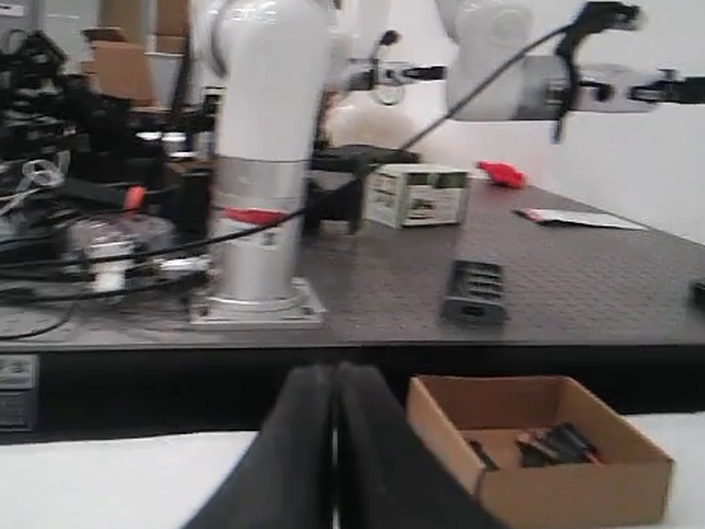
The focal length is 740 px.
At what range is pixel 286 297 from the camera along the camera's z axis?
2.491 ft

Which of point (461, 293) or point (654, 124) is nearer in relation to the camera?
point (461, 293)

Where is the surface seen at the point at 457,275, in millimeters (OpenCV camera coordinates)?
(124, 12, 890)

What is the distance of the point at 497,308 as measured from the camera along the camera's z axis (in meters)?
0.784

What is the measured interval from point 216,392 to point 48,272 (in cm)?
22.6

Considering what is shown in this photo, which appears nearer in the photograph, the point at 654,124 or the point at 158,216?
the point at 158,216

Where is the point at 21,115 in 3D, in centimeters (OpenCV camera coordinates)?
(-49.6, -22.4, 109.4)

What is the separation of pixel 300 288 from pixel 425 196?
0.504 metres

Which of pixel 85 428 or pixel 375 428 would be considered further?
pixel 85 428

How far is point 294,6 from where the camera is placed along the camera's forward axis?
676 mm

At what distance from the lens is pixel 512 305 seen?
2.822 feet

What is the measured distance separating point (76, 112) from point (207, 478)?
762 millimetres

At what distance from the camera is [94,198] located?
836mm

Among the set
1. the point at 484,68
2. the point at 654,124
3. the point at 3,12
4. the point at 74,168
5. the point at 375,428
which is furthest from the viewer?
the point at 3,12

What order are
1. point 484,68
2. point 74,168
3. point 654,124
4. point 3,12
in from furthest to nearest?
1. point 3,12
2. point 654,124
3. point 74,168
4. point 484,68

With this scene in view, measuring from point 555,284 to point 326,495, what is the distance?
914mm

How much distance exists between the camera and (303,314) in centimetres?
74.2

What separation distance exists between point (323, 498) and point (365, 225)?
114.4 centimetres

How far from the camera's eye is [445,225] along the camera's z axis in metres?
1.289

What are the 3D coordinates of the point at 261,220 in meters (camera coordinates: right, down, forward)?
(-0.089, -0.043, 0.724)

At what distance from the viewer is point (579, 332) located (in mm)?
791

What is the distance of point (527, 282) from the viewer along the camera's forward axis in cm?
96.9

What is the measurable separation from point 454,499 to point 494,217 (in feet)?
4.480
